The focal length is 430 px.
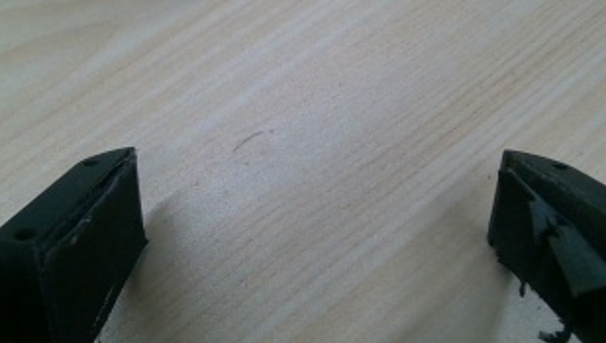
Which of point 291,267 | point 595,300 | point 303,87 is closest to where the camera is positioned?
point 595,300

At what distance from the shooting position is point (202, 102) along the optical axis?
11.7 cm

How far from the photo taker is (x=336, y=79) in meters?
0.122

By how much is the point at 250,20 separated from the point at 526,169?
0.089 m

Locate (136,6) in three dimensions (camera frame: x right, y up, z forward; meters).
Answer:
(-0.054, 0.053, 0.131)

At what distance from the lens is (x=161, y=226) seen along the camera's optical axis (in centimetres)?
10.2

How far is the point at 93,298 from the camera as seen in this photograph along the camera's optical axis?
0.070 metres

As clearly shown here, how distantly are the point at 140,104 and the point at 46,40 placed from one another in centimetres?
4.1

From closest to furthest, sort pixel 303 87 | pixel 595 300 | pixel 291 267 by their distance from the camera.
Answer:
pixel 595 300 < pixel 291 267 < pixel 303 87

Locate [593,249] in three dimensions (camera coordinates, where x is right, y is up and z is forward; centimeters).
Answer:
(4.6, -1.2, 7.0)

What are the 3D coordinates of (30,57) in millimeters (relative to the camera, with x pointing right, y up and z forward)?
(-82, 34, 121)

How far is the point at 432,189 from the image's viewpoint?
0.109 meters

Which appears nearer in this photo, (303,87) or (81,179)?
(81,179)

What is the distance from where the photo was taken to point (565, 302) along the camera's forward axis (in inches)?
2.89

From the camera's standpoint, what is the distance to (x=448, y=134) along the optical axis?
0.381 feet

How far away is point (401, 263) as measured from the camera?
10.1cm

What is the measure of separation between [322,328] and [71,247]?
55mm

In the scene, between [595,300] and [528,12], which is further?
[528,12]

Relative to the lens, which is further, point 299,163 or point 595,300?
point 299,163

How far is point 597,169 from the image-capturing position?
0.113 meters

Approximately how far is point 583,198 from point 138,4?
0.129 meters

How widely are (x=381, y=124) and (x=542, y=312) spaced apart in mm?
57

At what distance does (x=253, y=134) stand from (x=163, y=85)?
0.031 metres
